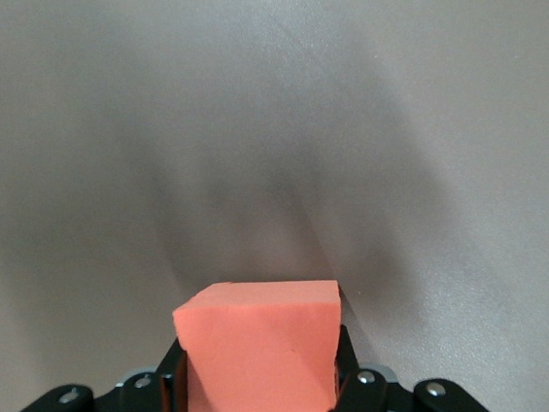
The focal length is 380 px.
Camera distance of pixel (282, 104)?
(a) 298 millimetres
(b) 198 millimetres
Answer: b
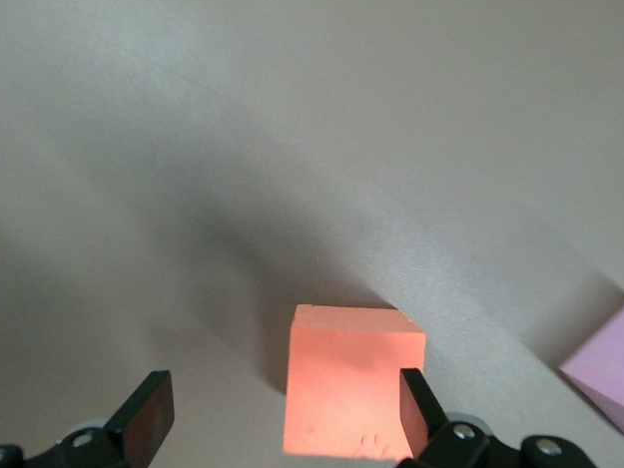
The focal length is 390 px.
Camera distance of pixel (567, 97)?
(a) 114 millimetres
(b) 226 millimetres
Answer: b
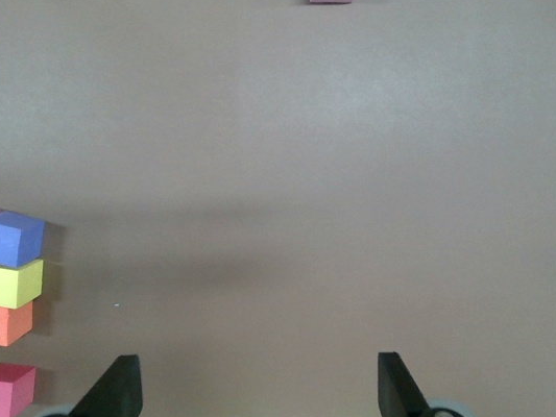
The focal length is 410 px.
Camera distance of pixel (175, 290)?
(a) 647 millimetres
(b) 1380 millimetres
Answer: a
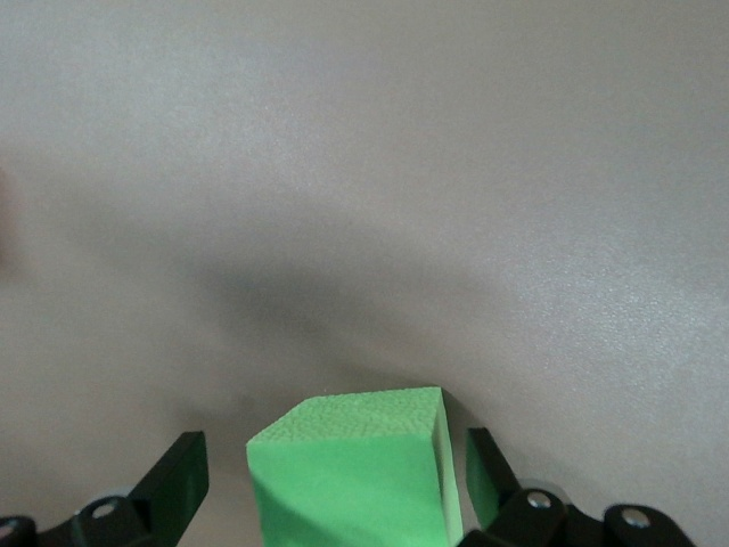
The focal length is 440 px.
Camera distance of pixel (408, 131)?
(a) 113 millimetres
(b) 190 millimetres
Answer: b
